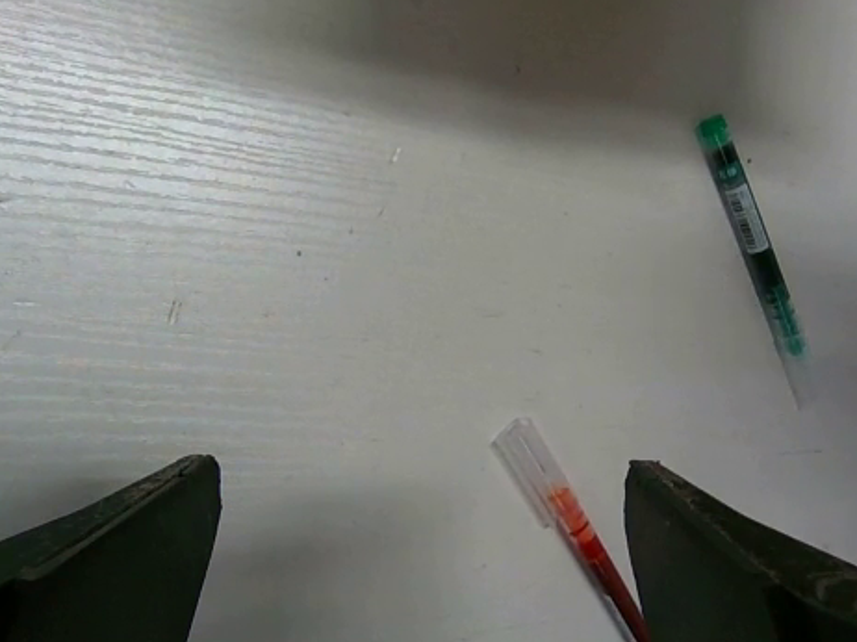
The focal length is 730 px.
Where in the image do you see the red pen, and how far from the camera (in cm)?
598,572, 28 centimeters
